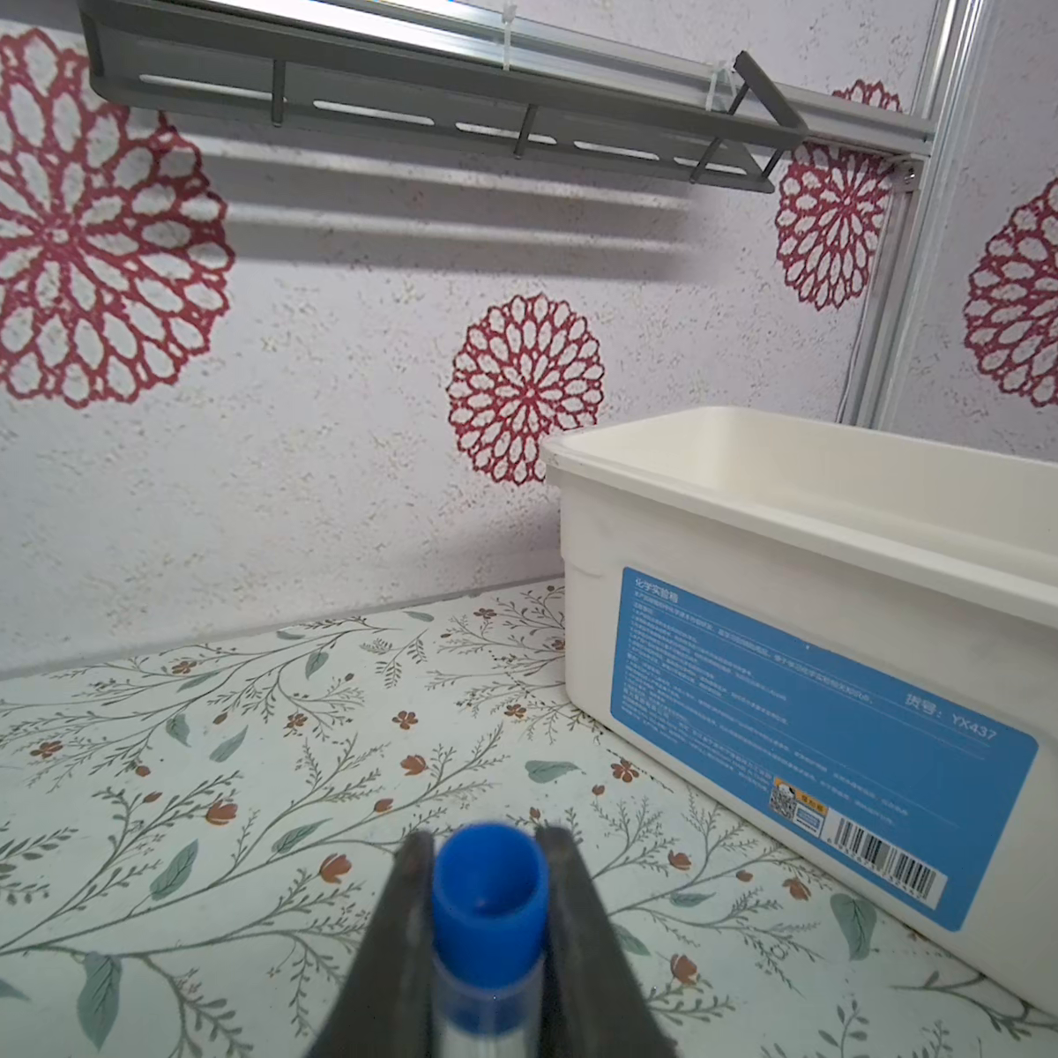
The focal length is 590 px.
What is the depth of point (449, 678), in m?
0.435
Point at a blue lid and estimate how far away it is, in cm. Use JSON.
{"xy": [493, 868], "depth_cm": 7.6}
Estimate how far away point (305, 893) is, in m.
0.279
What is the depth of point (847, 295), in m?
0.694
